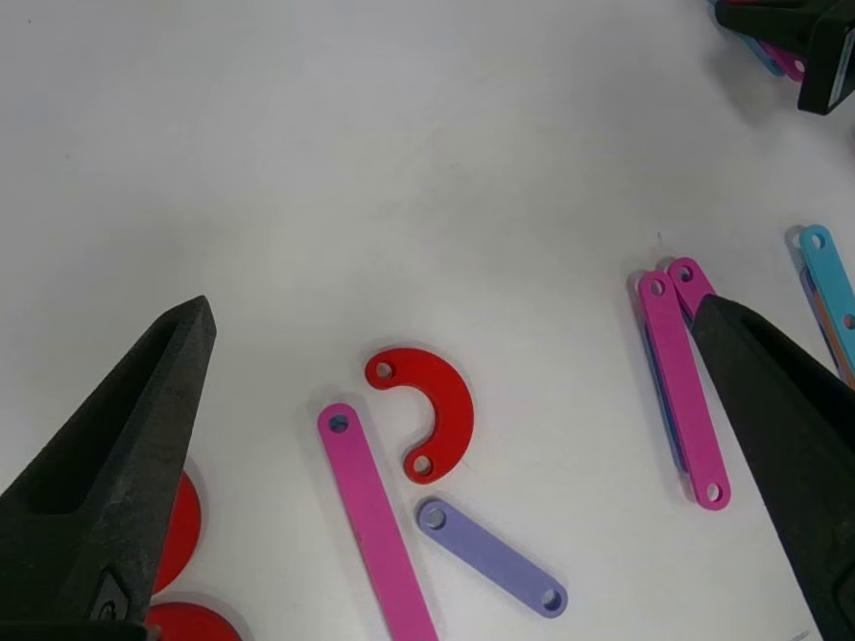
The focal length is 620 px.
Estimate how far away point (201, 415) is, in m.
0.29
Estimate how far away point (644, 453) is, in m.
0.33
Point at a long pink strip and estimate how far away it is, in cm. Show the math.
Position in the image: (657, 296)
Opposite edges: (650, 273), (716, 509)
Size in the image = √((716 - 650)² + (509 - 273)²) = 245 px
Physical size ≈ 13.0 cm
Distance from the camera = focal length · physical size / size in the image = 620 · 13.0 / 245 = 32.9 cm
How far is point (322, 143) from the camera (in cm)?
32.6
